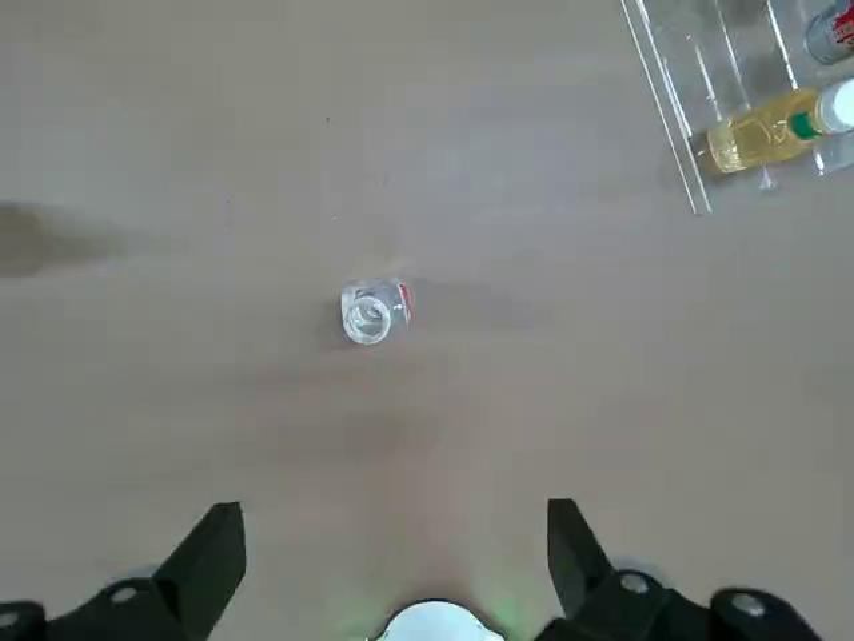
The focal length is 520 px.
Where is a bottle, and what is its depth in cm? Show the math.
Location: (775, 132)
Endpoints: (768, 103), (790, 156)
Size in pixels = √((790 - 768)² + (156 - 103)²) = 57 px
Physical size ≈ 5.8 cm
Distance = focal length · physical size / size in pixels = 520 · 5.8 / 57 = 52.9 cm
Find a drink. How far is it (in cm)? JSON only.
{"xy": [829, 39], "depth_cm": 53.2}
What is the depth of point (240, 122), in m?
0.61
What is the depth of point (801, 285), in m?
0.64
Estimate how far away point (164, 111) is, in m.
0.61
